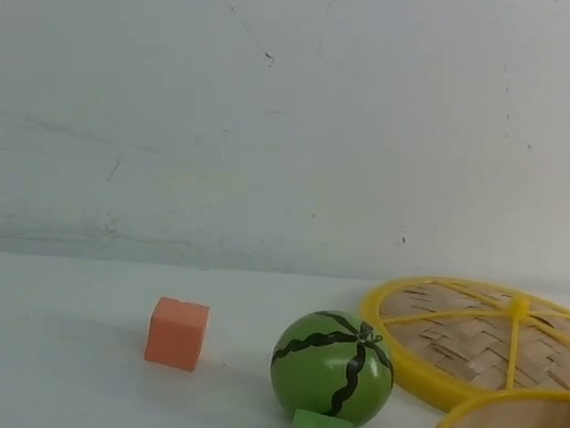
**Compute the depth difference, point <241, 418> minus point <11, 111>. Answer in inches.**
about -4.1 in

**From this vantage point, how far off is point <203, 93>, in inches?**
about 29.9 in

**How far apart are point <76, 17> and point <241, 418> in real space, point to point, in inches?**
about 12.5 in

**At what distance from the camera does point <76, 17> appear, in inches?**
about 27.8 in

